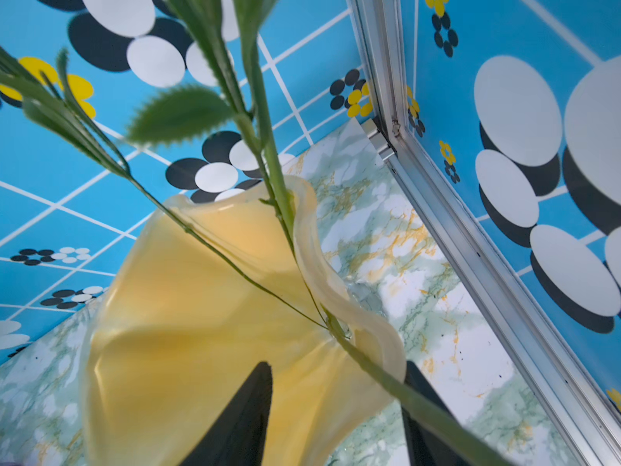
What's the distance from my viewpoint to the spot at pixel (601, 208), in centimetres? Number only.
14.8
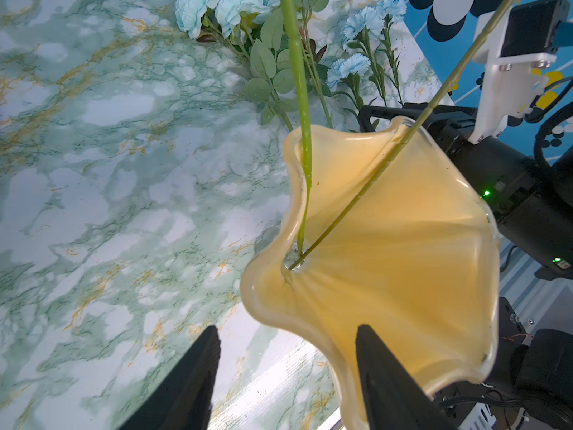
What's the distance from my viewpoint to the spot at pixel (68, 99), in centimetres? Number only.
29.5
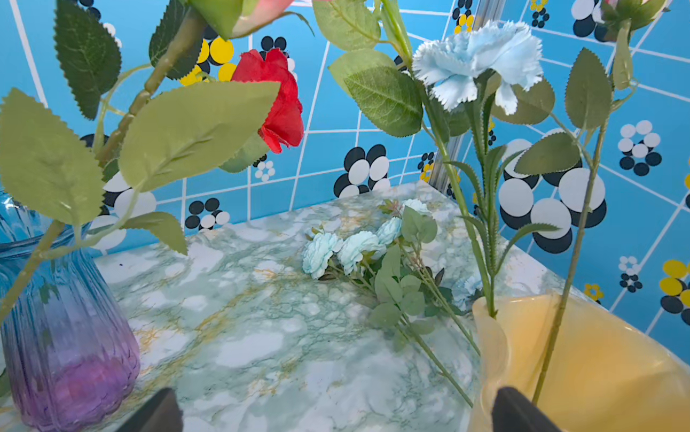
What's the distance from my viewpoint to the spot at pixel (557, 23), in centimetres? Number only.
66.4
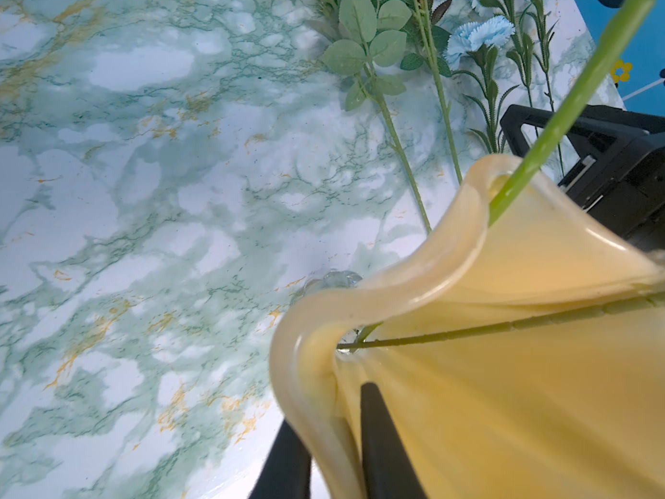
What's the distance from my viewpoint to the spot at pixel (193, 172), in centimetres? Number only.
28.1
